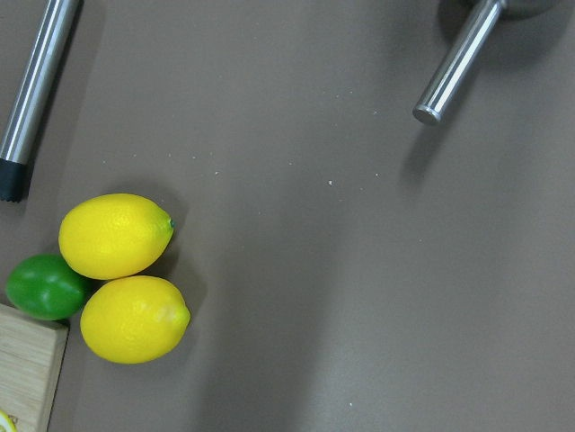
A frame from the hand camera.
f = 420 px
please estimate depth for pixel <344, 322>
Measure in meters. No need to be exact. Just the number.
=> 0.33
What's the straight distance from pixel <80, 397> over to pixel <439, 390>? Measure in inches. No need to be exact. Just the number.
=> 12
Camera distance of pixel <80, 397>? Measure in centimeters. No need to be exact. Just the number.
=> 37
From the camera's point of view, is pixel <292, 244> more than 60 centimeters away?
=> no
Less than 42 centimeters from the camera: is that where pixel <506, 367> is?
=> yes
